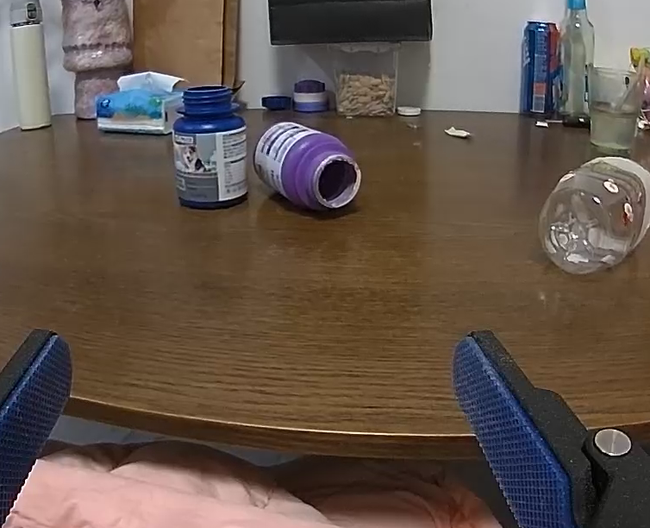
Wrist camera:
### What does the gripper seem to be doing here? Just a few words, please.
Tidying or picking up bottles

### i need the depth for the cup at 599,224
31.2 cm

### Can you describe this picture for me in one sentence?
A gripper with blue-padded jaws faces a brown wooden table holding a blue bottle, a purple bottle on its side, a clear container lying down, and assorted items along the wall at the back.

### Is the surface at 574,248 further back in the scene than the surface at 551,99?
No

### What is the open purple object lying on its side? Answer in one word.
Bottle

